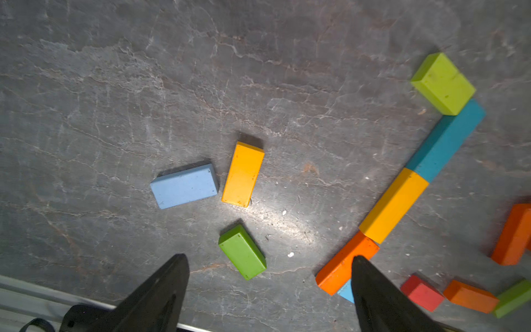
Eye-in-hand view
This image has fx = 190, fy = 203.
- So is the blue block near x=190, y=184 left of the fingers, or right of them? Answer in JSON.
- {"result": "left"}
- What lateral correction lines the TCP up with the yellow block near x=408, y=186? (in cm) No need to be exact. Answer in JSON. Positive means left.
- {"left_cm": -16}
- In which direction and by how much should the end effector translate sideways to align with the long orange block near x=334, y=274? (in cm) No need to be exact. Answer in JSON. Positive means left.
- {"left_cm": -9}
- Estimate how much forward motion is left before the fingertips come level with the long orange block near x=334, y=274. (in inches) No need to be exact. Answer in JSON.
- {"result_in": 3}
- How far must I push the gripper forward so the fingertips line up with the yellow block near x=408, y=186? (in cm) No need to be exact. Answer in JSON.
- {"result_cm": 12}
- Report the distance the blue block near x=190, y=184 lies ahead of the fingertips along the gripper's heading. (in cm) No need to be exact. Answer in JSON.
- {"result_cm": 9}
